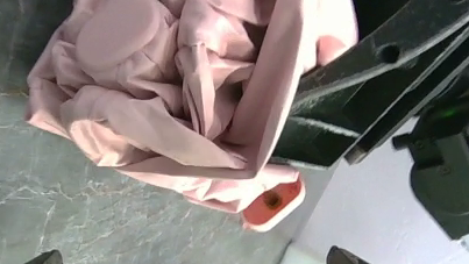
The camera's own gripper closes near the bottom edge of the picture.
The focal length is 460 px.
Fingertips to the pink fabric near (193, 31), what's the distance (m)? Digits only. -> 0.072
